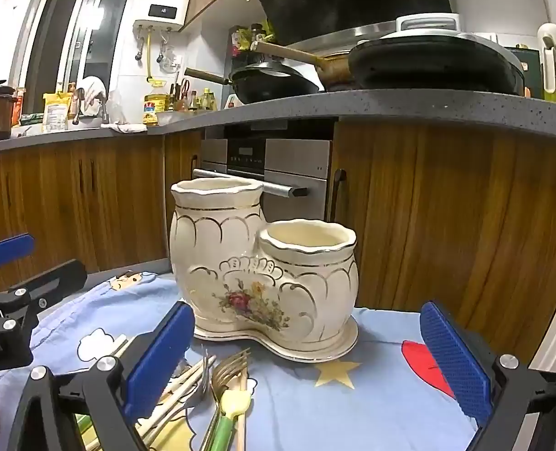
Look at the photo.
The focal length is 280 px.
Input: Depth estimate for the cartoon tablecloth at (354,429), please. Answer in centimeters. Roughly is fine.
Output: 16 cm
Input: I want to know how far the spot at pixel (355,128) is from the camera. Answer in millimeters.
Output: 452 mm
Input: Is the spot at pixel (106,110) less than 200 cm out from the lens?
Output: yep
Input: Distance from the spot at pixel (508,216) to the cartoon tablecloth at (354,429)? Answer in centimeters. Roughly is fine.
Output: 32 cm
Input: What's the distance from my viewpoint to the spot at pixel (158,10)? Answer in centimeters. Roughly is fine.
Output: 130 cm
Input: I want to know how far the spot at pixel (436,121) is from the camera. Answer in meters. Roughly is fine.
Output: 0.33 m
